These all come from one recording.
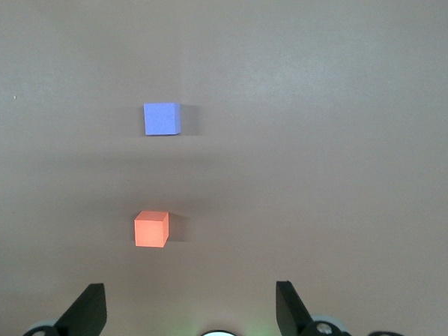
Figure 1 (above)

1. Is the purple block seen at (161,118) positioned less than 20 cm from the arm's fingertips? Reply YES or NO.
NO
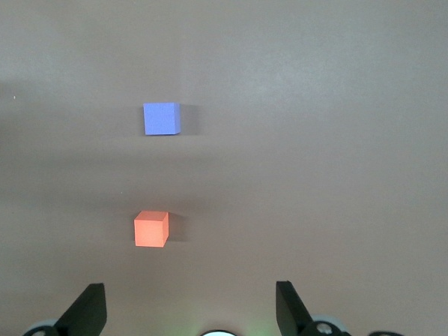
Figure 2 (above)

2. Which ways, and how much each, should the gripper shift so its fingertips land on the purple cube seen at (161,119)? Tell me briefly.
About 7.9 cm left, 13.1 cm up and 41.3 cm forward.
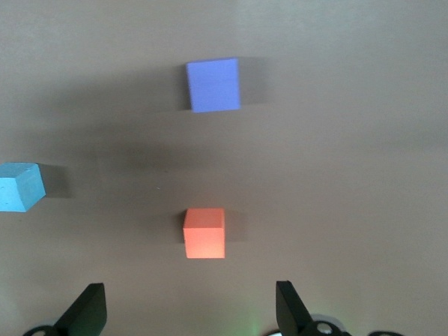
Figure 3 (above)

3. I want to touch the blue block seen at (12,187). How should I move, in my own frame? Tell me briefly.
Head 28.6 cm left, 1.9 cm up and 27.8 cm forward.
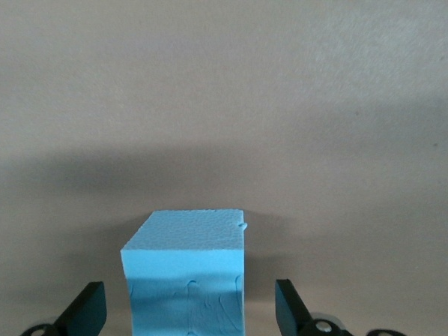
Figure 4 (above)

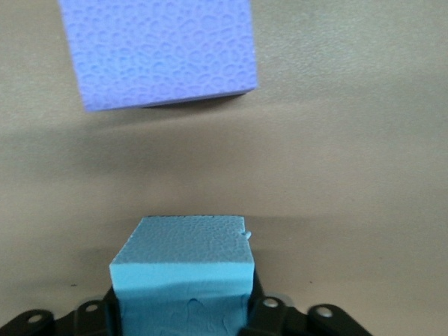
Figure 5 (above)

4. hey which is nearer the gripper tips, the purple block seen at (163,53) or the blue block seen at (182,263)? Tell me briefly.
The blue block — that one's closer.
